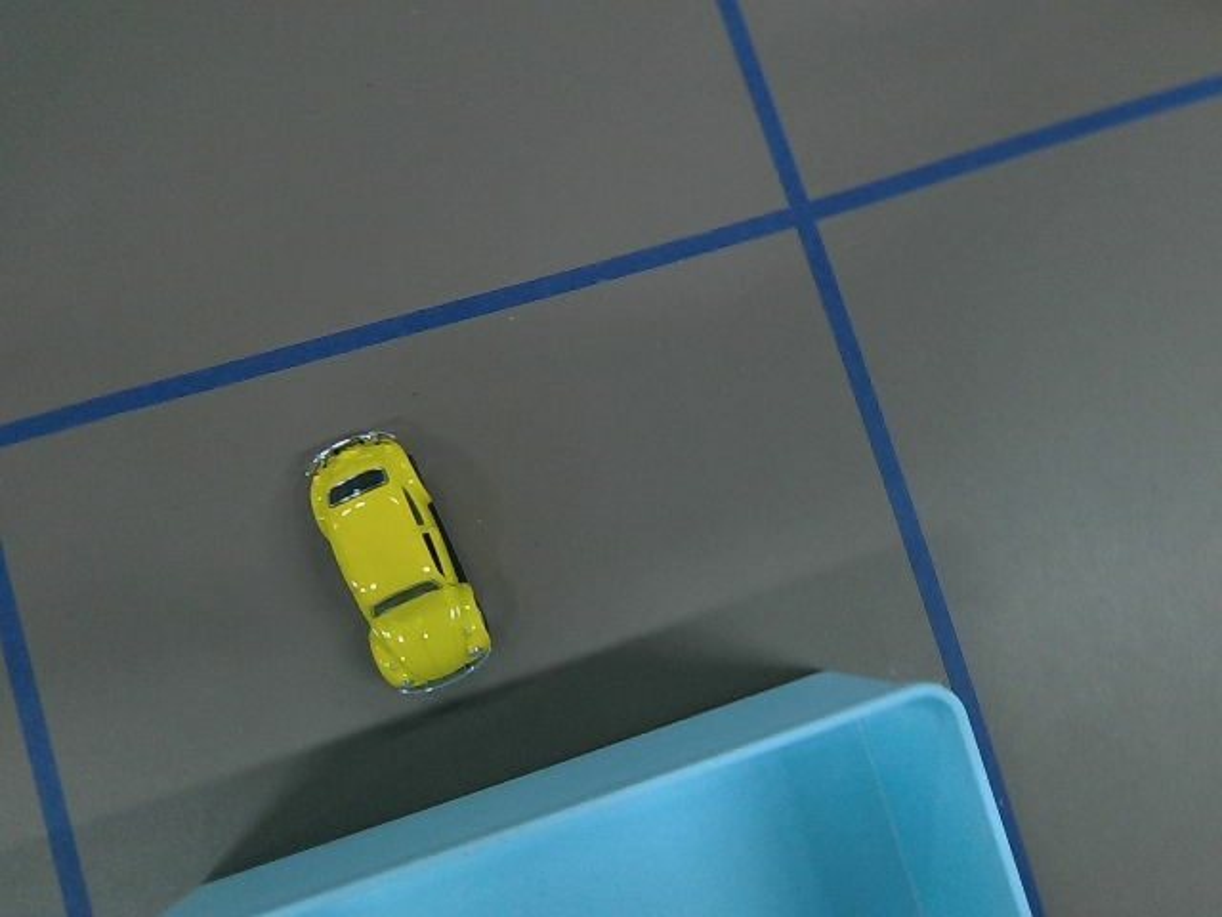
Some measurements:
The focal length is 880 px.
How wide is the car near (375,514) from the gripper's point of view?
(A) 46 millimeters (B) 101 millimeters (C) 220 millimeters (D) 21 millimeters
(A) 46 millimeters
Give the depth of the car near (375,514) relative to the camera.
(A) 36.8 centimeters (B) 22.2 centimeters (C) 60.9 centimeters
(A) 36.8 centimeters
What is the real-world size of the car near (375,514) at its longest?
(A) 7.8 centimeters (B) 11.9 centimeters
(B) 11.9 centimeters
